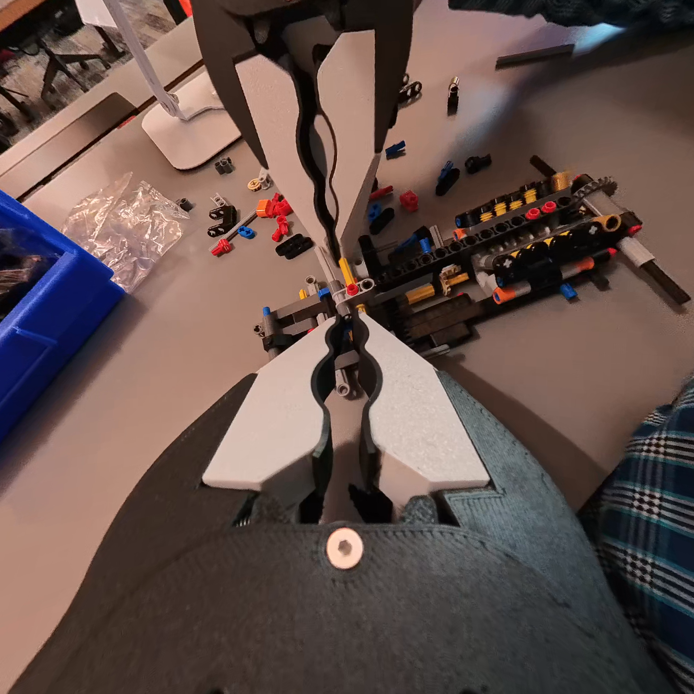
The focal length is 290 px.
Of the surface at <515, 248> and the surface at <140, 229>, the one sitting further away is the surface at <140, 229>.
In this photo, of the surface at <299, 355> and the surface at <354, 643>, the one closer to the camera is the surface at <354, 643>.
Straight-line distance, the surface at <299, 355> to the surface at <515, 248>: 12.4 cm.
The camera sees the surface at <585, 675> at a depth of 3.7 cm.
